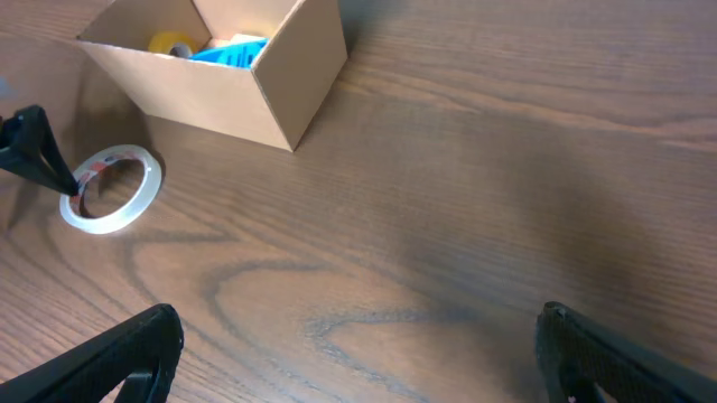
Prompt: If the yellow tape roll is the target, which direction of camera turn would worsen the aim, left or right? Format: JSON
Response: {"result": "right"}

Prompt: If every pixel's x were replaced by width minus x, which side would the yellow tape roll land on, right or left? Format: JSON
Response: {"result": "right"}

